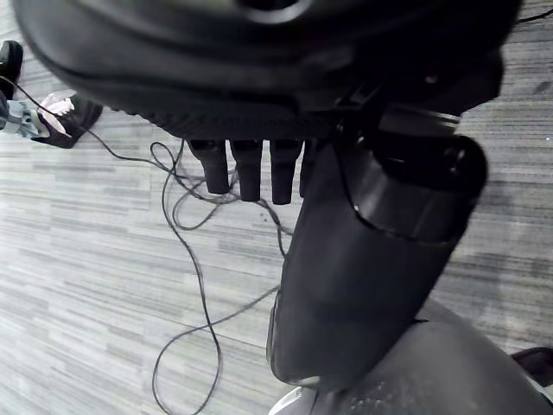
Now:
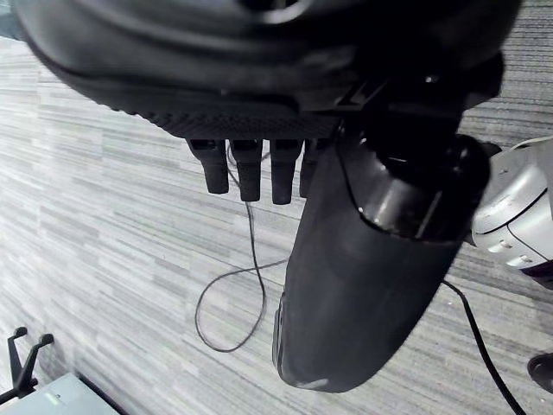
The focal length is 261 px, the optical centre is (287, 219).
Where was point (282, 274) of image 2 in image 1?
[235, 328]
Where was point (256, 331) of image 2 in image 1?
[214, 391]
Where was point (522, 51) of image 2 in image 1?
hidden
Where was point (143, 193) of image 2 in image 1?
[92, 259]
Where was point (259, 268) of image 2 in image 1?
[212, 324]
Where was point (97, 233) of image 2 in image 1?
[46, 304]
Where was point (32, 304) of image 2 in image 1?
out of view
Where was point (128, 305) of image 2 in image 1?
[81, 380]
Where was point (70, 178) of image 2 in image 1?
[18, 250]
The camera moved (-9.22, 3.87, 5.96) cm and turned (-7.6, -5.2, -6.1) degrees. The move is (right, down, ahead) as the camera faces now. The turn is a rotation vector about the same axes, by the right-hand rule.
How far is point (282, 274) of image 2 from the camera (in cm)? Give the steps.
Same point in image 1: (235, 328)
Lens distortion: small
With the camera's turn undone = (235, 328) rotated by (7.6, 5.2, 6.1) degrees = (252, 284)
Disparity in x = 252 - 282 = -30 px
Pixels from centre = 252 - 287 = -35 px
Depth = (focal length * move right - pixels from centre * move ahead) / disparity = (261 * (-9.22) - (-35) * 5.96) / (-30) = (-2406.42 - (-208.6)) / (-30) = -2197.82 / (-30) = 73.3 cm
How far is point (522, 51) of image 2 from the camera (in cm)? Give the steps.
Same point in image 1: hidden, so can't triangulate
Depth: about 44.5 cm
